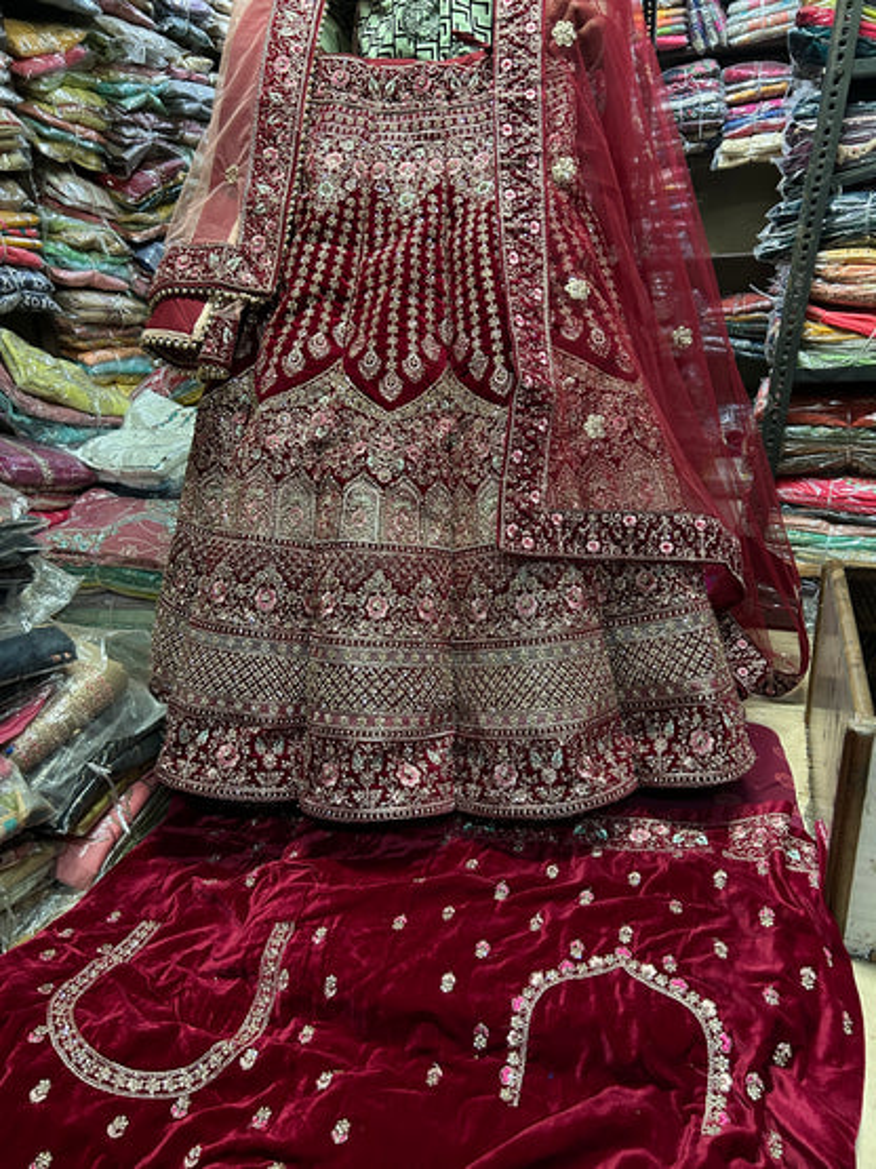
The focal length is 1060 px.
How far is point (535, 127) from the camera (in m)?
1.441
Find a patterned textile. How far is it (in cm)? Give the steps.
Location: (401, 519)
Endpoints: (356, 64), (470, 809)
Span in the image = sqrt((470 - 356)^2 + (809 - 64)^2) = 754 px
Actual span: about 101.0 cm
Distance = focal length * actual span / span in the image = 1060 * 101.0 / 754 = 142.0 cm
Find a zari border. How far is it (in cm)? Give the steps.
Location: (165, 1077)
Endpoints: (55, 1049), (287, 982)
Span in the image = sqrt((287 - 55)^2 + (1049 - 982)^2) = 241 px
Actual span: about 25.4 cm
Distance = focal length * actual span / span in the image = 1060 * 25.4 / 241 = 111.7 cm
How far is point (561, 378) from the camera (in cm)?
141.0
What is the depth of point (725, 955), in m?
1.191
